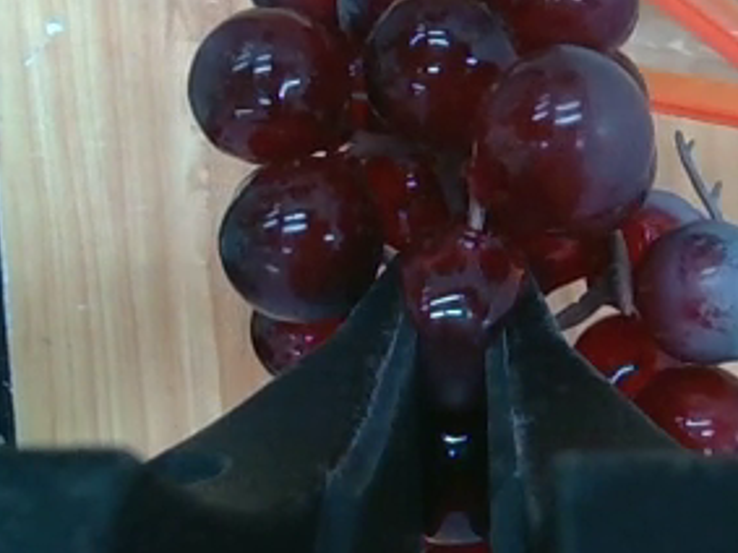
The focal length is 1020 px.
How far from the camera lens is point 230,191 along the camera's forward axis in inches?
12.17

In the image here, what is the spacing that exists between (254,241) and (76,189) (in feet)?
0.648

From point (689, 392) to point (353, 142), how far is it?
5.5 centimetres

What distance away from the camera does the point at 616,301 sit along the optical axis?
0.434 feet

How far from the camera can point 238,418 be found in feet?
0.302

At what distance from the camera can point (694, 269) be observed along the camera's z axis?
12.6cm

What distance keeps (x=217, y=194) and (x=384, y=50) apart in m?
0.192

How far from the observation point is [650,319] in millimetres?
129

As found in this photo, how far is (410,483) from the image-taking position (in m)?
0.092

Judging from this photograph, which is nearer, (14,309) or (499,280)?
(499,280)

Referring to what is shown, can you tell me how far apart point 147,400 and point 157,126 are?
0.264ft

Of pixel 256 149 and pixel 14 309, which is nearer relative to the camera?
pixel 256 149

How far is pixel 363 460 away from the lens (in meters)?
0.079

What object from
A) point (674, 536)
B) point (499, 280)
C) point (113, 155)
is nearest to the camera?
point (674, 536)

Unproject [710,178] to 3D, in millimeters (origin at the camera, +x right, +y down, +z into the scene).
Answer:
(112, -31, 321)

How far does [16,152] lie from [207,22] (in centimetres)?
6.5

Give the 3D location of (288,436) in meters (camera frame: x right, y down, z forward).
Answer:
(-0.006, 0.013, 0.086)

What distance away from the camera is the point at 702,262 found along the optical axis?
126 millimetres

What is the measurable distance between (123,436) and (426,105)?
8.68 inches

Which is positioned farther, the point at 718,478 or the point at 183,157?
the point at 183,157

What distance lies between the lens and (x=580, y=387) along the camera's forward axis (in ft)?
0.311

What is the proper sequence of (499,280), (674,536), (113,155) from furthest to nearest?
1. (113,155)
2. (499,280)
3. (674,536)

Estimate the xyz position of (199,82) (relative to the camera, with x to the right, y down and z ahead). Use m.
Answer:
(-0.021, -0.025, 0.131)
